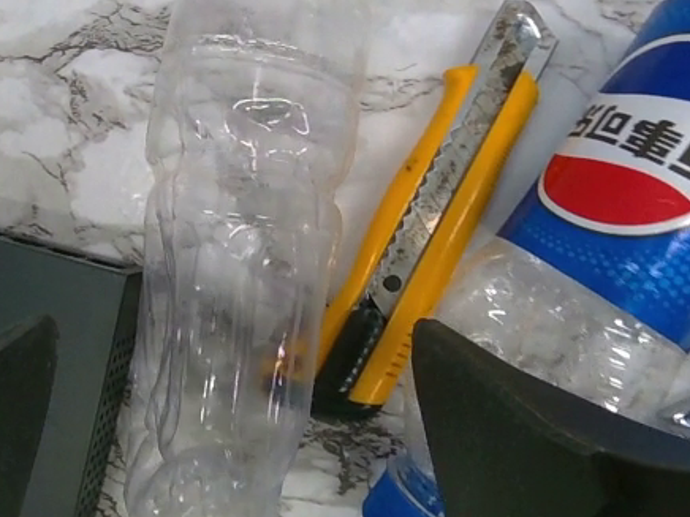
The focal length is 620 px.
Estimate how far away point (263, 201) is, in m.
0.213
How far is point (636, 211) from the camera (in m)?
0.147
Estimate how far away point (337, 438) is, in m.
0.214
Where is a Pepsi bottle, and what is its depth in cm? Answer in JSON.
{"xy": [610, 271], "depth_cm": 14.9}
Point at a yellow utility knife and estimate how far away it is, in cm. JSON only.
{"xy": [426, 218], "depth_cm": 18.9}
